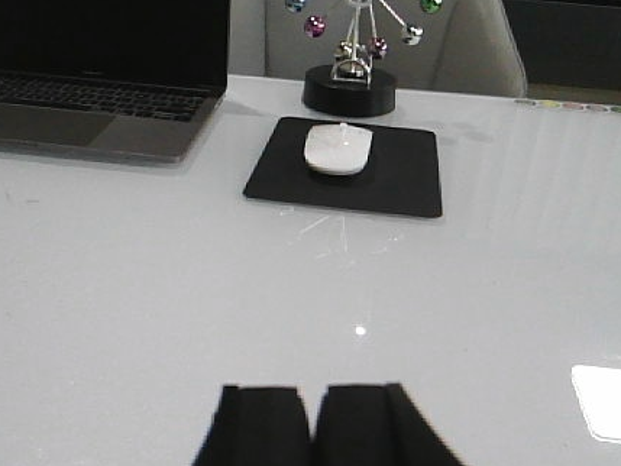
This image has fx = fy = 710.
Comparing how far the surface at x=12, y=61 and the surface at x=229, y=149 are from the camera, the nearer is the surface at x=229, y=149.
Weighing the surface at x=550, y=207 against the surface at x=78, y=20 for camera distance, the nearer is the surface at x=550, y=207.
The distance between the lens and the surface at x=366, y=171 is 638 mm.
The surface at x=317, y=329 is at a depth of 424 mm.
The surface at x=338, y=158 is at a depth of 617 mm.
